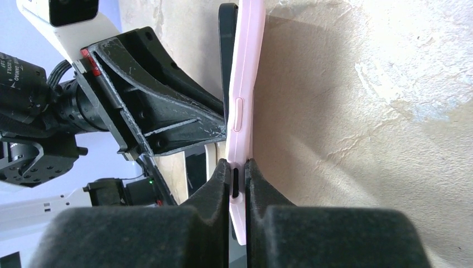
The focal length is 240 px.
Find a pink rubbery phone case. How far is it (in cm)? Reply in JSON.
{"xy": [251, 11], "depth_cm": 10.8}
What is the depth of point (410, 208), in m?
0.11
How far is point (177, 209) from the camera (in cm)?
3.5
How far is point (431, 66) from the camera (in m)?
0.09
